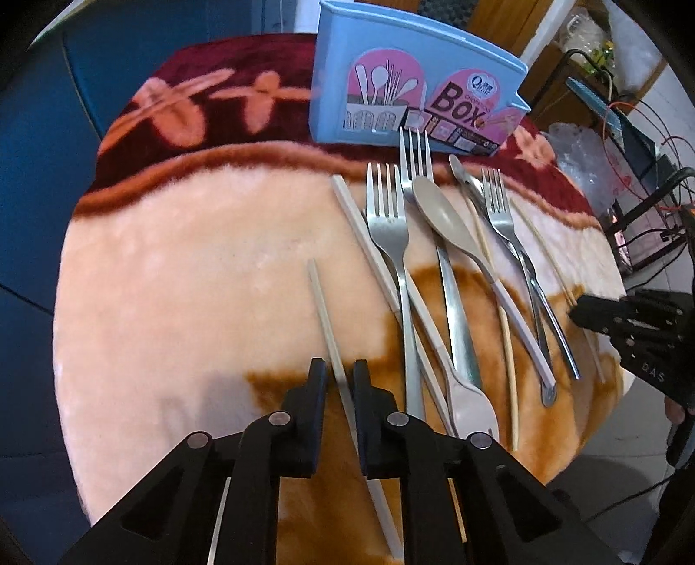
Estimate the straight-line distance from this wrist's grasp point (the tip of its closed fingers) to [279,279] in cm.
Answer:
5.4

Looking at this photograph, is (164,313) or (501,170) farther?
(501,170)

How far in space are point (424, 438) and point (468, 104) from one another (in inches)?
8.43

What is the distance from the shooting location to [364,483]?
0.11 meters

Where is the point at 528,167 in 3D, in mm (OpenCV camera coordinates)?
(205, -142, 216)

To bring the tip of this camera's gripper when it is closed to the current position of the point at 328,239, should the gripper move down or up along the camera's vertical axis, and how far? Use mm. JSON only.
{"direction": "up", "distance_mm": 67}

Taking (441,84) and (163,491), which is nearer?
(163,491)

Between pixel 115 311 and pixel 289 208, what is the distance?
0.12 meters

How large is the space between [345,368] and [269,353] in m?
0.04

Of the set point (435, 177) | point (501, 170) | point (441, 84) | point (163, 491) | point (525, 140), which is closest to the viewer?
point (163, 491)

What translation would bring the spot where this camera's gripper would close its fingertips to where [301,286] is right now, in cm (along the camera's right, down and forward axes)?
(-2.0, -4.0, 0.5)

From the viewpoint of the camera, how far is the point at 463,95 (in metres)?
0.14

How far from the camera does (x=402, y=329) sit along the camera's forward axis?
133 millimetres

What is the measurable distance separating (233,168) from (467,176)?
0.556 feet

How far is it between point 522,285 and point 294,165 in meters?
0.18

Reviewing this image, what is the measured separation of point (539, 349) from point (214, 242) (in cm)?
21.0

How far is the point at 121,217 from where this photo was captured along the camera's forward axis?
12.9 centimetres

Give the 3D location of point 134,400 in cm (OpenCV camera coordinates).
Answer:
(-10.8, 5.3, 10.1)

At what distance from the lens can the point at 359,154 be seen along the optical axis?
0.17m

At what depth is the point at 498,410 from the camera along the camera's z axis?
0.13 metres

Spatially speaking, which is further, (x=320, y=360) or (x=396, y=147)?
(x=396, y=147)

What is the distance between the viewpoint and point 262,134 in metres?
0.17

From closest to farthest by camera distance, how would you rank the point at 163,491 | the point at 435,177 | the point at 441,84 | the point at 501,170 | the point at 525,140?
1. the point at 163,491
2. the point at 441,84
3. the point at 435,177
4. the point at 501,170
5. the point at 525,140

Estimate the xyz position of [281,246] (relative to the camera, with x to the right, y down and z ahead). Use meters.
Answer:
(-0.032, -0.028, 0.139)

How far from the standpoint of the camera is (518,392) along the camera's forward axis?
5.34 inches

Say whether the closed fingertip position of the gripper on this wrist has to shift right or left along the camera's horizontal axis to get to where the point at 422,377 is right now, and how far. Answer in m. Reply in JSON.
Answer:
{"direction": "right", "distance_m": 0.042}

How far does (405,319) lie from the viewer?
132mm
